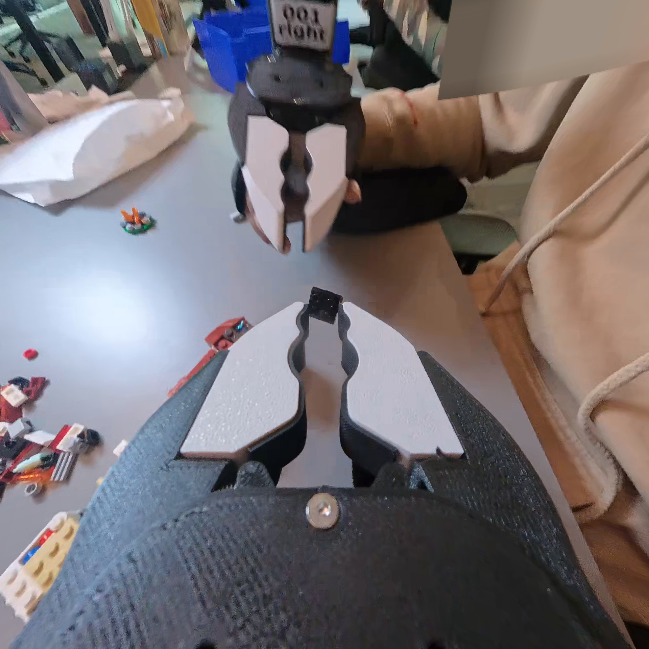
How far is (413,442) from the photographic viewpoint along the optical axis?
6.6 centimetres

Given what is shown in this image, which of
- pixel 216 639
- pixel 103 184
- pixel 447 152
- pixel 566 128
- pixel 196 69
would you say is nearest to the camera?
pixel 216 639

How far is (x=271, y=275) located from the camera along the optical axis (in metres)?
0.269

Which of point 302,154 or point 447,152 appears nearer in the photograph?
point 302,154

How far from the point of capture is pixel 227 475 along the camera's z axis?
0.061 meters

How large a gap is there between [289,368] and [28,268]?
352 millimetres

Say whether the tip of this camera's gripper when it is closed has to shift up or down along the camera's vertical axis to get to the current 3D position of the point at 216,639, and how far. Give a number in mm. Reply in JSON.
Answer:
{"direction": "down", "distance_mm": 52}

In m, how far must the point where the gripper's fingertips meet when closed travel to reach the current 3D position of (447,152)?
0.310

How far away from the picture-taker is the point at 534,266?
0.690ft

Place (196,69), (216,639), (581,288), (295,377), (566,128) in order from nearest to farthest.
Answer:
(216,639) < (295,377) < (581,288) < (566,128) < (196,69)

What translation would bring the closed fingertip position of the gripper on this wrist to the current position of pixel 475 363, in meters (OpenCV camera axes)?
(0.120, 0.039, 0.071)

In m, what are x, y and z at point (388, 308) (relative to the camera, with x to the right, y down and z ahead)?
(0.057, -0.015, 0.246)

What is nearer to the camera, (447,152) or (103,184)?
(447,152)

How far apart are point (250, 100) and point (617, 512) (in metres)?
0.364

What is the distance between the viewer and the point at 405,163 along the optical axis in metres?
0.334

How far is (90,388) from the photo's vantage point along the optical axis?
0.206 metres

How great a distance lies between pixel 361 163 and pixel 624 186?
235 millimetres

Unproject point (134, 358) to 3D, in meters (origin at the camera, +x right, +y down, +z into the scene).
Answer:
(-0.153, 0.028, 0.219)

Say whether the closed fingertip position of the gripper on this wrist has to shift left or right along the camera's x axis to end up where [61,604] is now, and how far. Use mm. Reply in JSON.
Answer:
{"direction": "left", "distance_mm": 40}

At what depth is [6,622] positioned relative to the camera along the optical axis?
13.7cm

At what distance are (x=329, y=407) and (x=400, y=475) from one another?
0.465ft

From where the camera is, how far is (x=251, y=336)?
4.00 inches

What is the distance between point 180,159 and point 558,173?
446 mm

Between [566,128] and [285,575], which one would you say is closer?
[285,575]

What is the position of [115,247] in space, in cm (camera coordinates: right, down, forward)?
(-22.4, -8.2, 29.2)

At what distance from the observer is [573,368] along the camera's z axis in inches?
6.56

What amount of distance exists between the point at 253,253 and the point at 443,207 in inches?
8.61
